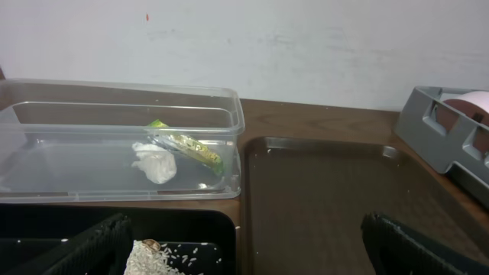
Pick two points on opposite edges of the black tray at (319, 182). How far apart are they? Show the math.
Real span: about 29.8 cm
Edge pixels: (244, 206), (459, 204)
Apparent span = sqrt((459 - 244)^2 + (206 - 204)^2) = 215 px
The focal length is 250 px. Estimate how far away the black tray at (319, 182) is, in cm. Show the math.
Depth = focal length * real span / apparent span = 250 * 29.8 / 215 = 34.7 cm
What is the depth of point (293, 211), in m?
0.318
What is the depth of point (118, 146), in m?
0.274
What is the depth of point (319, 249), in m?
0.273
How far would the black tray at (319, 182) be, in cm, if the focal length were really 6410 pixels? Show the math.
Depth = focal length * real span / apparent span = 6410 * 29.8 / 215 = 888.5 cm
